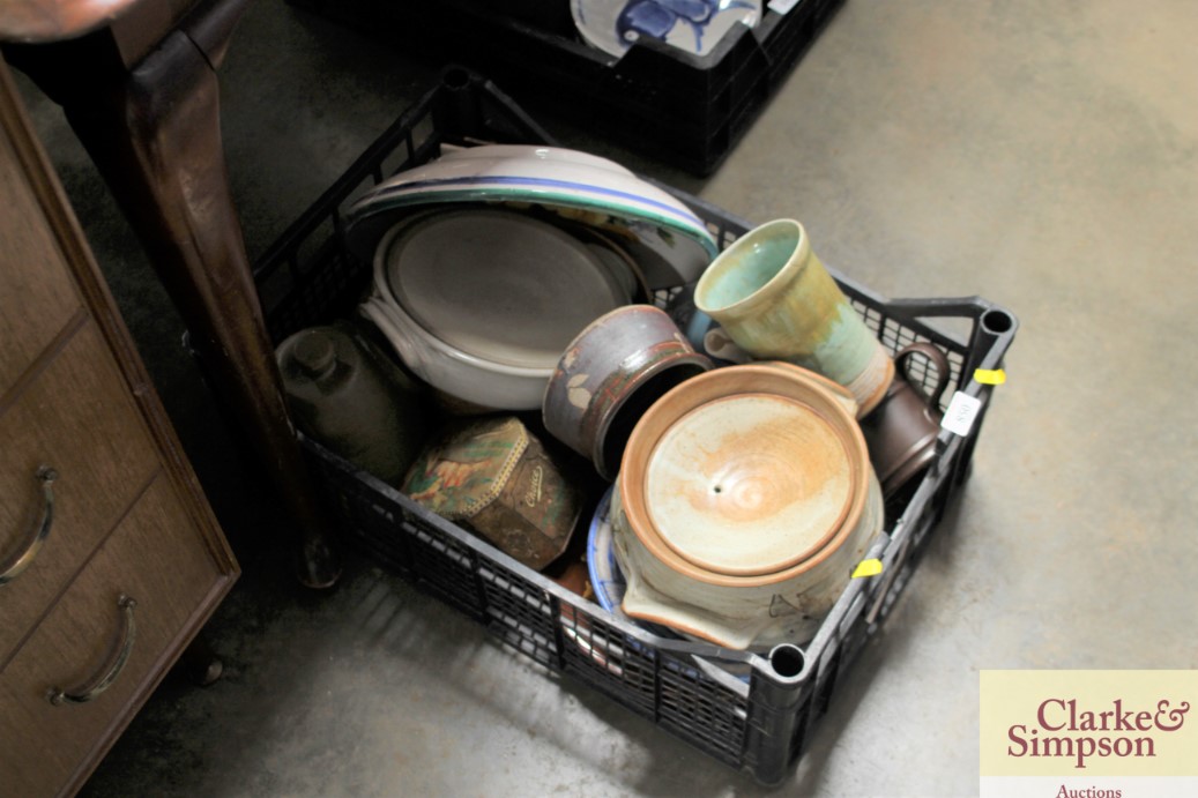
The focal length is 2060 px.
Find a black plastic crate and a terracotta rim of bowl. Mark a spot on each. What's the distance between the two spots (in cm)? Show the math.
Black plastic crate: pixel (560, 613), depth ≈ 168.0 cm
Terracotta rim of bowl: pixel (730, 388), depth ≈ 169.3 cm
Offset across the image ≈ 23.0 cm
Depth offset = 169.3 - 168.0 = 1.3 cm
Total distance = sqrt(offset across the image^2 + depth offset^2) = sqrt(23.0^2 + 1.3^2) = 23.0 cm
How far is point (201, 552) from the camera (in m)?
1.599
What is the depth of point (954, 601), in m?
1.791
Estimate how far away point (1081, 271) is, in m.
1.983
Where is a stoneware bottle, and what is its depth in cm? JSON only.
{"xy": [352, 400], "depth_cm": 172.7}
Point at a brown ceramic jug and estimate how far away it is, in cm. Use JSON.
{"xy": [906, 420], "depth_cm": 172.7}
